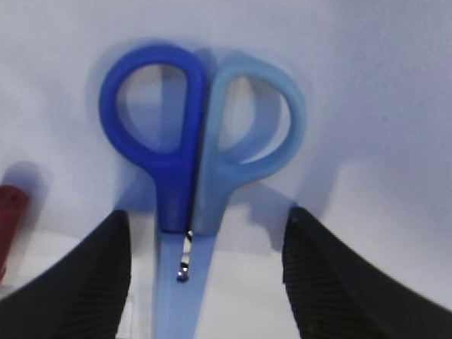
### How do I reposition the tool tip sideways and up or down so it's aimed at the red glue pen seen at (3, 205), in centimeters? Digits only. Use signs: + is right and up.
-5.6, 1.3

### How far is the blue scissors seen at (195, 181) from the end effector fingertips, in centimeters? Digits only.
2.0

